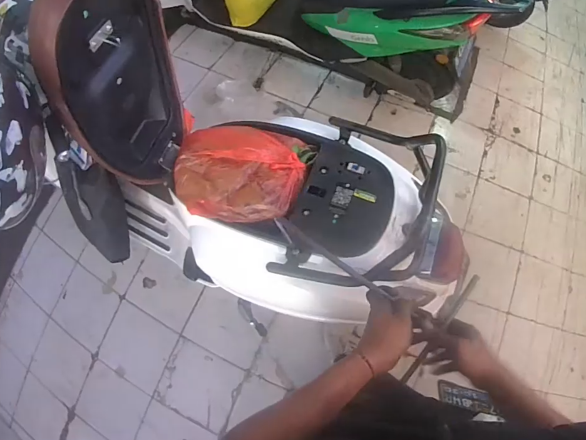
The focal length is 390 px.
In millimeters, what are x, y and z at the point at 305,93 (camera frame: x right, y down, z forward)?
(53, -633, 1879)

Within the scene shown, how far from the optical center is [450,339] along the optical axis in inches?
18.14

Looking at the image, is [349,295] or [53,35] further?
[349,295]

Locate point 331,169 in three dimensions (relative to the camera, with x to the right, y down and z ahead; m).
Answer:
(0.084, -0.111, 0.839)

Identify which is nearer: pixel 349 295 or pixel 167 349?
pixel 349 295

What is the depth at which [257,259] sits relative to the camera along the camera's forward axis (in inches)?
35.45

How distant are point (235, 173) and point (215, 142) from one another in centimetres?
9.8

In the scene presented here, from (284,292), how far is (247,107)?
102.2 cm

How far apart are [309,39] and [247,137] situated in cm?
91.5

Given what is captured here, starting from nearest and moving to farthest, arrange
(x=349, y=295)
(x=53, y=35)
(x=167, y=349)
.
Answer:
(x=53, y=35)
(x=349, y=295)
(x=167, y=349)

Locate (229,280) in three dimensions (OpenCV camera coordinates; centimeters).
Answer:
(-16.7, 15.6, 98.4)

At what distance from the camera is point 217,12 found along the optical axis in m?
1.628

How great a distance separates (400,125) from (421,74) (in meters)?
0.302

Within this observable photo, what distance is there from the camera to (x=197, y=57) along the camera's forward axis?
2057 mm

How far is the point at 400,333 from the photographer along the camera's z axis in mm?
466

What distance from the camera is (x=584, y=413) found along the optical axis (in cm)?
123.9

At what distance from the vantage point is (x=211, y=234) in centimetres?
93.3

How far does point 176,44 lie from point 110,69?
158.0 cm

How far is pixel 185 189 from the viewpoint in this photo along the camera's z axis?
0.841m

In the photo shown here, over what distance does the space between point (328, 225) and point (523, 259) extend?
3.950ft

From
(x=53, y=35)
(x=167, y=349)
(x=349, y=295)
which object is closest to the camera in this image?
(x=53, y=35)

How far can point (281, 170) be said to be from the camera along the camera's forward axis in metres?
0.847
